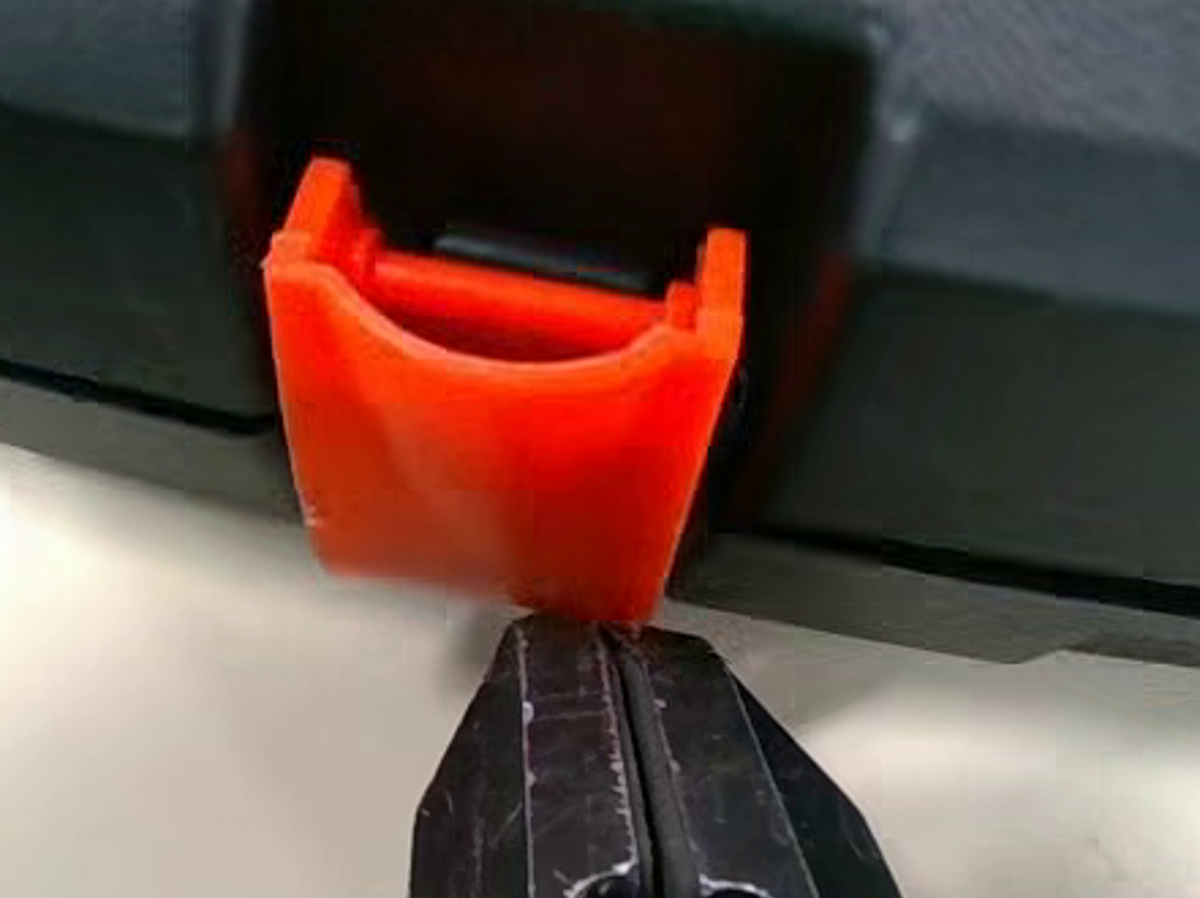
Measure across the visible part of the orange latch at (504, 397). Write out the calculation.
Real span ≈ 2.7 cm
Opposite edges: (274, 356), (713, 434)
Span in the image = √((713 − 274)² + (434 − 356)²) = 446 px
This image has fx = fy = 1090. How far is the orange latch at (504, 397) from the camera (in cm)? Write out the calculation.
Depth = focal length × real span / span in the image = 1090 × 2.7 / 446 = 6.6 cm
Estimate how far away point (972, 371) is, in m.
0.06
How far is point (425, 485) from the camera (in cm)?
7.2
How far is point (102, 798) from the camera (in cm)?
10.6
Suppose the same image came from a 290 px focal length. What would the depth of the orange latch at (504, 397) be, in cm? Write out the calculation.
Depth = focal length × real span / span in the image = 290 × 2.7 / 446 = 1.8 cm
